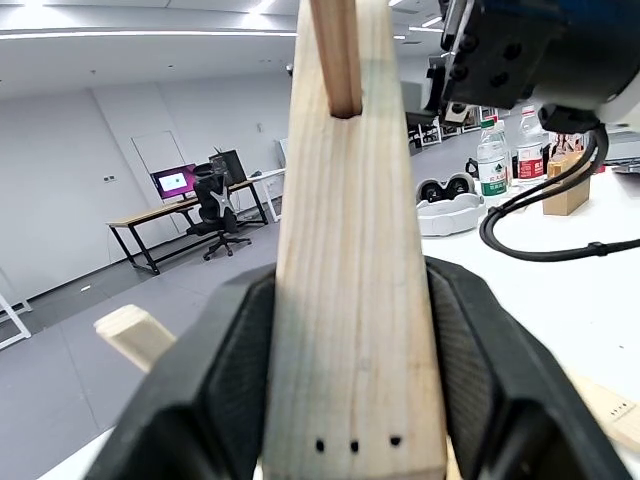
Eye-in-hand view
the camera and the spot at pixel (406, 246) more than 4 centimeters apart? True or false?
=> true
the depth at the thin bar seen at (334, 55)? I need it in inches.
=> 3.3 inches
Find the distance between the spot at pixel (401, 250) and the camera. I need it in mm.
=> 85 millimeters
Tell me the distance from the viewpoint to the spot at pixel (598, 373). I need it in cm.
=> 28.7 centimeters
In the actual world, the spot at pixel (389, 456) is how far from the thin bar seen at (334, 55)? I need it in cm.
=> 10.1 centimeters
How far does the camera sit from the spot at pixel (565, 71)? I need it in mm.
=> 136 millimeters
